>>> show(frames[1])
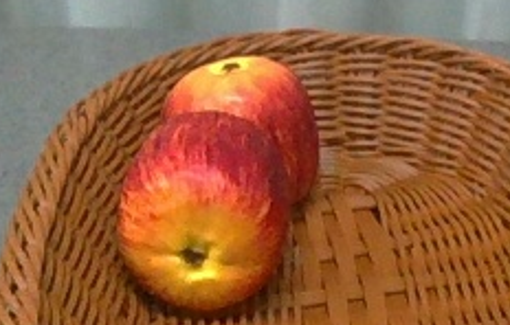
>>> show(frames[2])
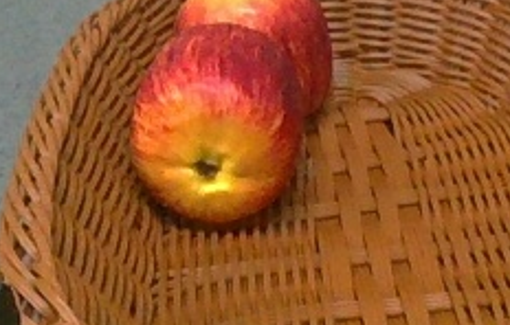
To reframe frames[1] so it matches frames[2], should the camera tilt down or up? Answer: down
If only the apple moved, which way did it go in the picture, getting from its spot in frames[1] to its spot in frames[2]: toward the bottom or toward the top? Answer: toward the top
